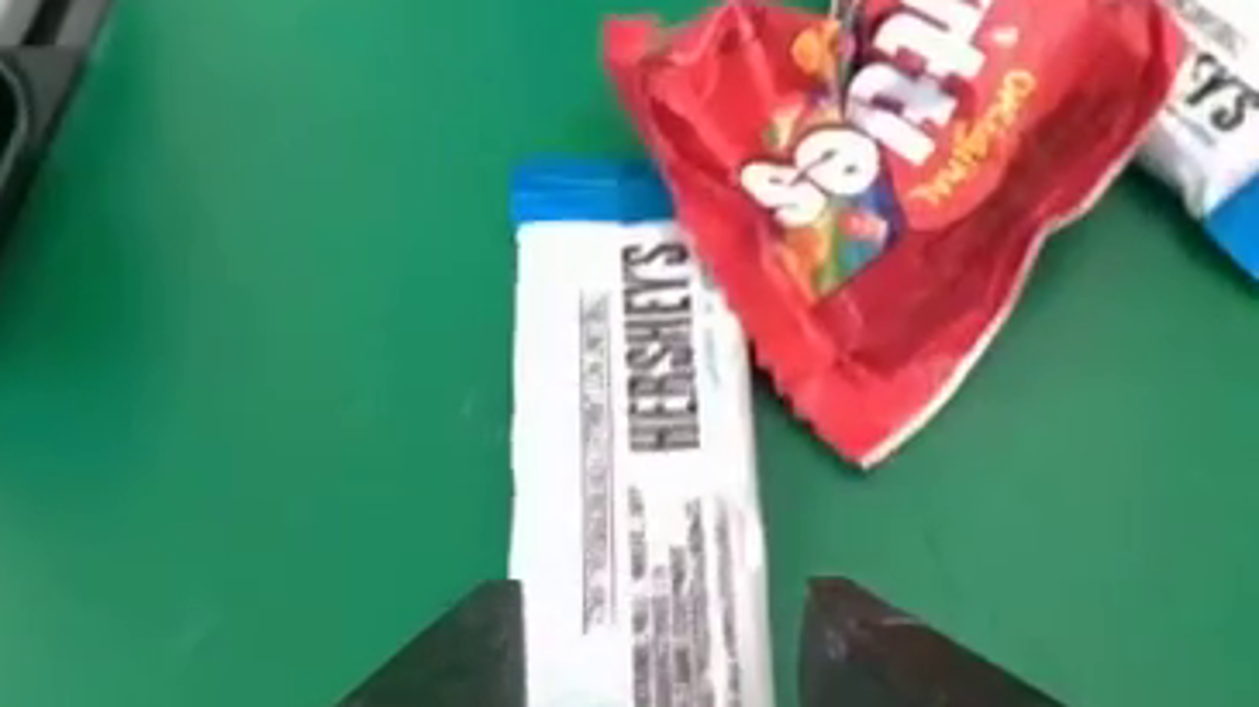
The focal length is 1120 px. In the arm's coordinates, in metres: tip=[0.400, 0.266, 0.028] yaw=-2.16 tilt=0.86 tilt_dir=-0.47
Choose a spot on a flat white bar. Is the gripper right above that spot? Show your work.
Flat white bar: pixel (636, 491)
Spot straight below the gripper: (671, 684)
Gap right in the picture: about -0.003 m
Gap up in the picture: about 0.022 m
Picture right, in the arm's axes = (cos(yaw), sin(yaw)) = (cos(-2.16), sin(-2.16)) = (-0.556, -0.831)
Picture up, in the arm's axes = (-sin(yaw), cos(yaw)) = (0.831, -0.556)
Move = gap right * picture right + gap up * picture up = -0.003 * (-0.556, -0.831) + 0.022 * (0.831, -0.556) = (0.020, -0.010) m
New position = tip + move = (0.400, 0.266) + (0.020, -0.010) = (0.420, 0.256) m
Length of the move = sqrt(0.020^2 + (-0.010)^2) = 0.022 m
Lined up (within 0.02 m)? 0.022 >= 0.02, so no
